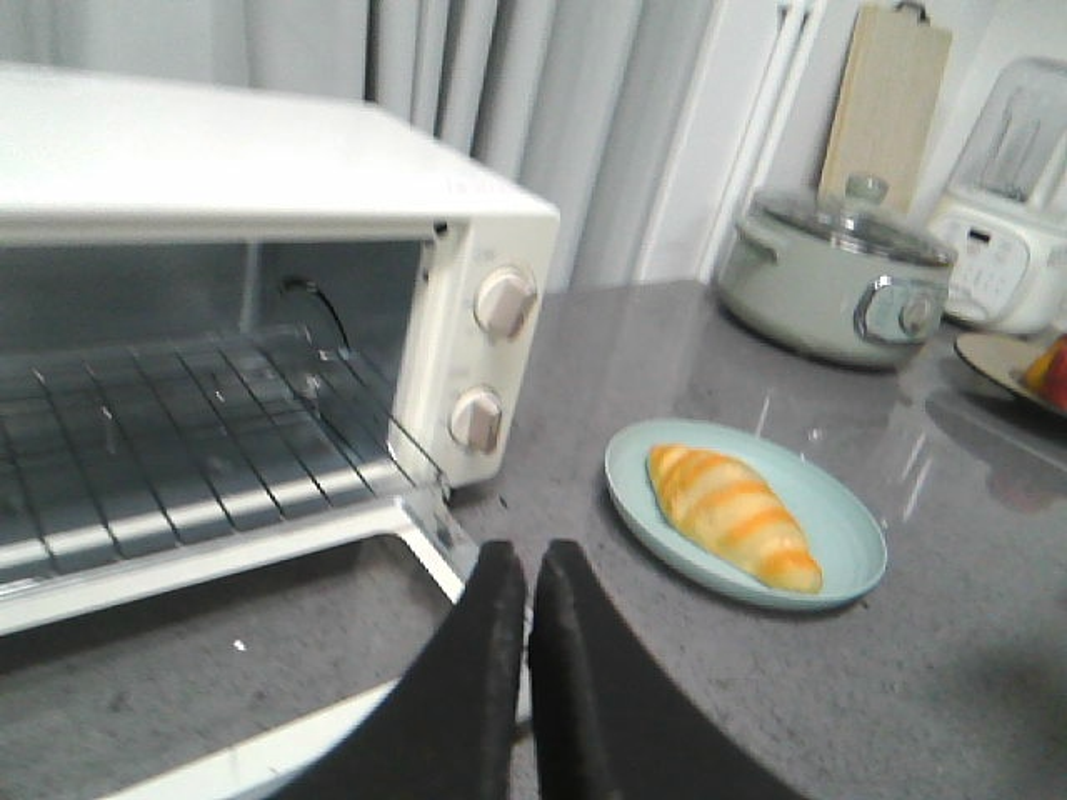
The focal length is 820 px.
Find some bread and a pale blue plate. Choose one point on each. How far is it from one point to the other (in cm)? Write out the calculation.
Bread: at (712, 495), depth: about 55.2 cm
Pale blue plate: at (846, 540), depth: about 60.1 cm
Difference across the image: about 11.4 cm
Depth difference = 60.1 - 55.2 = 4.9 cm
Distance = sqrt(difference across the image^2 + depth difference^2) = sqrt(11.4^2 + 4.9^2) = 12.4 cm
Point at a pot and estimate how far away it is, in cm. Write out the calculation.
Pixel: (827, 274)
Edges: (738, 226), (943, 305)
Apparent span = sqrt((943 - 738)^2 + (305 - 226)^2) = 220 px
True span: about 22.8 cm
Distance from the camera = focal length * true span / apparent span = 820 * 22.8 / 220 = 85.0 cm
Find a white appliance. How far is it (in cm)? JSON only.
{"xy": [1002, 212], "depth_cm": 113.1}
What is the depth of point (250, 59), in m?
0.625
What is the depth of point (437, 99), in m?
0.731
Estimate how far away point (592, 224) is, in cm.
93.7
